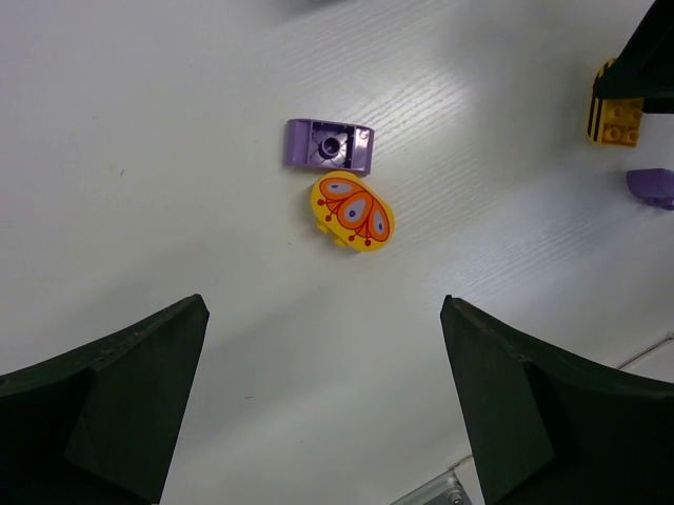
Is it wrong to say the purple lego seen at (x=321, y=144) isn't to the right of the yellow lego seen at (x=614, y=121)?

no

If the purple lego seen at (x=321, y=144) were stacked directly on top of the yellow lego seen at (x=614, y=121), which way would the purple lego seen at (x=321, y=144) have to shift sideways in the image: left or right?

right

